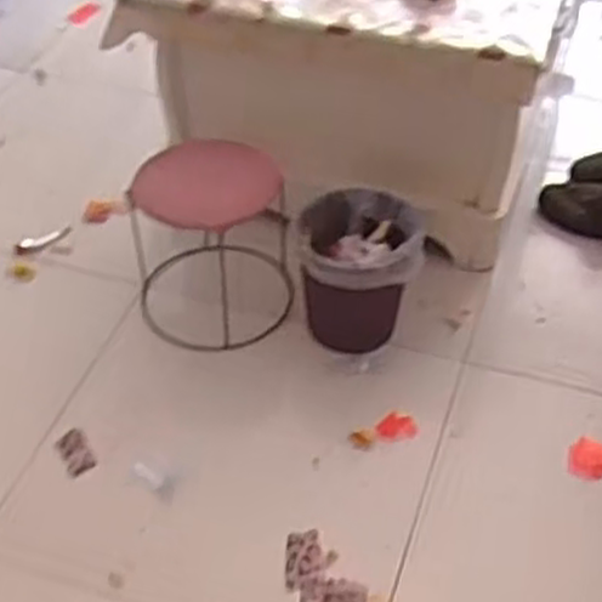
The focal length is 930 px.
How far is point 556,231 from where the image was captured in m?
2.011

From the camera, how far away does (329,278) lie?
153.1 centimetres

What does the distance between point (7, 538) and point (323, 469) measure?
1.668ft

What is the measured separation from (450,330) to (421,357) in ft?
0.342

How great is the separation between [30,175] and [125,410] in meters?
0.746

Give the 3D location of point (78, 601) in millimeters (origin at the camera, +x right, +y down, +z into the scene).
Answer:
(-325, 438, 1313)

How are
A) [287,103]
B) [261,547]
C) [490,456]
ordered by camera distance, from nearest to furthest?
[261,547], [490,456], [287,103]

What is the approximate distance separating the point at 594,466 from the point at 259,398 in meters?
0.575

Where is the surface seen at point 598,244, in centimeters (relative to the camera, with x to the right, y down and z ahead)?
(62.4, -11.5, 198.0)

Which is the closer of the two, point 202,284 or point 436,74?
point 436,74

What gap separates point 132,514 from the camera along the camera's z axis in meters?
1.441

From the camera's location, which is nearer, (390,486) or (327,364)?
(390,486)

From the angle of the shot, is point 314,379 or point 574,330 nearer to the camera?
point 314,379

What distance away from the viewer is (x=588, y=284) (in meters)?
1.926

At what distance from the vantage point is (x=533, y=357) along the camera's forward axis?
69.09 inches

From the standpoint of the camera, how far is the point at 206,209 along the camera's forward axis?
1.524 metres

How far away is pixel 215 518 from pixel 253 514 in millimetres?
60

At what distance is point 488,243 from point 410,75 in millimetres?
420

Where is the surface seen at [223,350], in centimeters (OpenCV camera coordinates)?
(-14.1, 9.1, 168.9)

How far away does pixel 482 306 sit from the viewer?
1841mm

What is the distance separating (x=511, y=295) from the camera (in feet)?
6.154

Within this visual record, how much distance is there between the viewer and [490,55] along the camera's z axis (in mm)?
1549

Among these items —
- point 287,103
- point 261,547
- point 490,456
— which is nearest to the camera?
point 261,547
